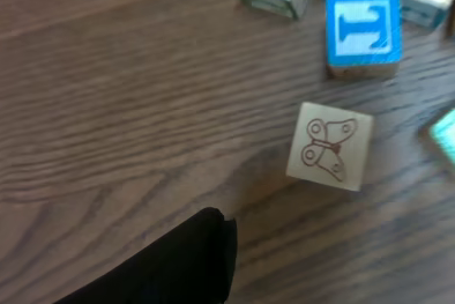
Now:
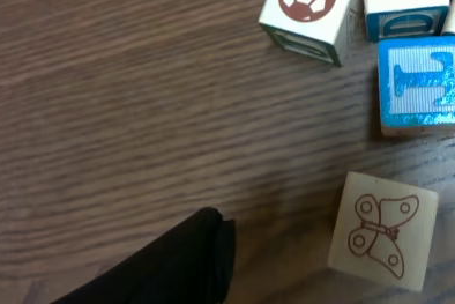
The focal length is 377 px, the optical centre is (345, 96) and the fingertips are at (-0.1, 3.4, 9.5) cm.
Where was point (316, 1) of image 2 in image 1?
out of view
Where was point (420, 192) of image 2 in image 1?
[358, 116]
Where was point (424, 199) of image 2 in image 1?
[361, 121]
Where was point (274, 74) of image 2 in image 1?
[243, 27]
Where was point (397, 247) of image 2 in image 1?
[340, 158]
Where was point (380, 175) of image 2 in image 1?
[327, 104]
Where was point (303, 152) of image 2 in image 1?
[269, 92]
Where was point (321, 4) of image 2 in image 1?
out of view
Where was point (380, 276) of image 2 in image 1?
[326, 180]
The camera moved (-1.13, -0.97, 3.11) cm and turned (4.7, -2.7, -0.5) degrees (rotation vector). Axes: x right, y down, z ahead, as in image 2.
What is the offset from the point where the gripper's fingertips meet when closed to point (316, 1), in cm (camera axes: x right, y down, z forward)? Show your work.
Match in image 1: out of view, so can't triangulate
Depth ≈ 13.4 cm
Right of the camera = (x - centre x) · depth / focal length = (316 - 345) · 13.4 / 377 = -1.0 cm
Down from the camera = (y - centre y) · depth / focal length = (1 - 96) · 13.4 / 377 = -3.4 cm
From the fingertips = (right, down, depth) - fingertips = (-1.0, -3.4, 13.4) - (-0.1, 3.4, 9.5) = (-0.9, -6.8, 3.9) cm
If I closed now, would that point be between the fingertips? no
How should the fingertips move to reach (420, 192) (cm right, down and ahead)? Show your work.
Match in image 1: (358, 116)
Lens distortion: small
Corrected for the turn = (358, 116) rotated by (-4.7, 2.7, 0.5) degrees = (376, 148)
Shift in x = 376 - 420 = -44 px
Pixels from centre = 376 - 345 = 31 px
Depth = (focal length · move right - pixels from centre · move ahead) / shift = (377 · (-1.13) - 31 · 3.11) / (-44) = (-426.01 - 96.41) / (-44) = -522.42 / (-44) = 11.9 cm
Right of the camera = (x - centre x) · depth / focal length = (420 - 345) · 11.9 / 377 = 2.4 cm
Down from the camera = (y - centre y) · depth / focal length = (192 - 96) · 11.9 / 377 = 3.0 cm
From the fingertips = (right, down, depth) - fingertips = (2.4, 3.0, 11.9) - (-0.1, 3.4, 9.5) = (2.5, -0.4, 2.4) cm
If I closed now, would that point be between the fingertips? no
